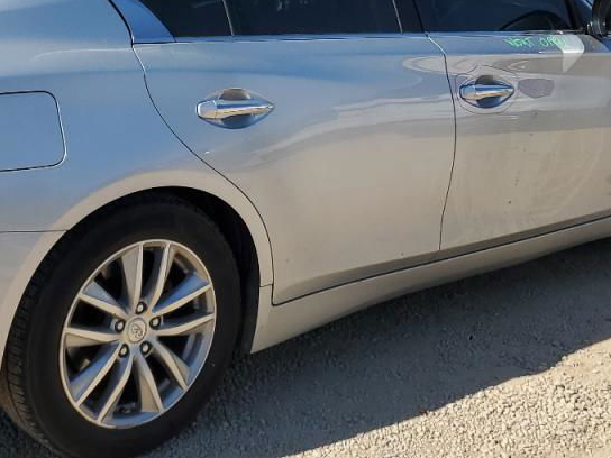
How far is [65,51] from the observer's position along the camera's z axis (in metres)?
3.01

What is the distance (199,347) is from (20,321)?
645 mm

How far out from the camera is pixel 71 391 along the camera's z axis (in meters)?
3.14

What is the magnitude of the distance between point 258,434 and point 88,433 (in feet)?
1.98

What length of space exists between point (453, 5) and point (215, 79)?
136 centimetres

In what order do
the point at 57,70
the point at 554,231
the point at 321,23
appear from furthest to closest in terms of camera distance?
the point at 554,231 → the point at 321,23 → the point at 57,70

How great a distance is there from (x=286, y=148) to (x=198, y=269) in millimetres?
447

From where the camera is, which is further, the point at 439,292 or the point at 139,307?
the point at 439,292

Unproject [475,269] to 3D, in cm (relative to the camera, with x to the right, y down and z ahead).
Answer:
(61, 14, 434)

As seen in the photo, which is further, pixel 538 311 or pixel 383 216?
pixel 538 311

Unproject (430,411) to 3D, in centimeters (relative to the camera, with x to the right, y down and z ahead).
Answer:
(40, 58, 385)

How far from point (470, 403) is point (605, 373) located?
23.5 inches

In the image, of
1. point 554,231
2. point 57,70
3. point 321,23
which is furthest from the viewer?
point 554,231

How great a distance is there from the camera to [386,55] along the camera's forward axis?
3803 millimetres

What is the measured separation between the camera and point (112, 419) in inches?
130

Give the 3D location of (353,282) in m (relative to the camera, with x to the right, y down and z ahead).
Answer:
(0.15, 0.17, 3.85)

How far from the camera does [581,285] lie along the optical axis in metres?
5.03

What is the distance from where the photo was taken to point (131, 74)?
10.2ft

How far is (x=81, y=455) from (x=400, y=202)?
133 cm

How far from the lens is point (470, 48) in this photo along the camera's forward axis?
408 cm

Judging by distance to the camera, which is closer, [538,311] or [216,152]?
[216,152]

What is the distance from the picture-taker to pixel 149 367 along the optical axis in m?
3.35

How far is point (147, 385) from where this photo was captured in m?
3.32
